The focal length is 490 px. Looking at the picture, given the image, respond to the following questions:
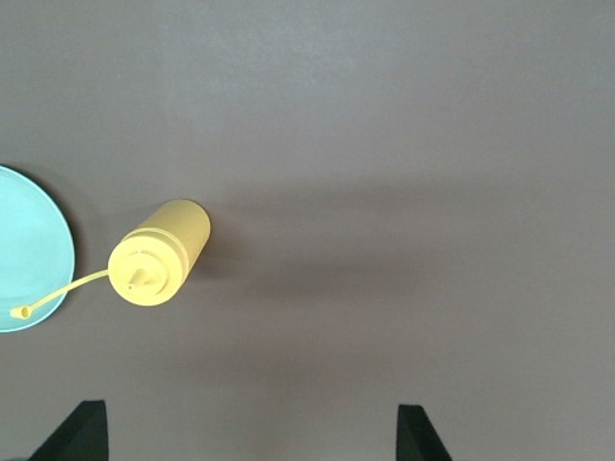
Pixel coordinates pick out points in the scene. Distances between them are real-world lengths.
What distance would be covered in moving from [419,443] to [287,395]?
51.7 cm

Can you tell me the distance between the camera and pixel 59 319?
0.58m

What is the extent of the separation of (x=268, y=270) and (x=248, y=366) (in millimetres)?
127

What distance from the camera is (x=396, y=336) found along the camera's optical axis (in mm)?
597

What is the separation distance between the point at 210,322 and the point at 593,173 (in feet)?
1.54

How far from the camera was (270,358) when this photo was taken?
602mm

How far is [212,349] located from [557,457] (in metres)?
0.47

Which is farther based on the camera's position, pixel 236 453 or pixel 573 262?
pixel 236 453

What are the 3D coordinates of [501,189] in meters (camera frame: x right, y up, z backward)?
(0.215, 0.046, -0.555)

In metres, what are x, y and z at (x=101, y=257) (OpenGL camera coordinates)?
(-0.242, -0.032, -0.567)

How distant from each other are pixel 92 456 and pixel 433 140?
0.48 metres

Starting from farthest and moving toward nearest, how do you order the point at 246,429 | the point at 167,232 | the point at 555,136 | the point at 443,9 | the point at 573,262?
the point at 246,429 > the point at 573,262 > the point at 555,136 > the point at 443,9 > the point at 167,232

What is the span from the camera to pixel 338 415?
62.3cm

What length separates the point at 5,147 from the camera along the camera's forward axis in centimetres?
53.5

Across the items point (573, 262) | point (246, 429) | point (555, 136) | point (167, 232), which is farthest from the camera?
point (246, 429)

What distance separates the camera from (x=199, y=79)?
0.52 metres

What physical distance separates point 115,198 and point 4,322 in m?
0.20

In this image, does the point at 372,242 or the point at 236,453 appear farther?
the point at 236,453

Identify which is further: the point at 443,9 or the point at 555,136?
the point at 555,136

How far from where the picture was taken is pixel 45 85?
52.0cm

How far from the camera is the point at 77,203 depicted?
1.808 ft

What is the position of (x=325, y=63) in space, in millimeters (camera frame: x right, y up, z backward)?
(18, 176, -519)

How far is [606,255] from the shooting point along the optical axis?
1.893ft
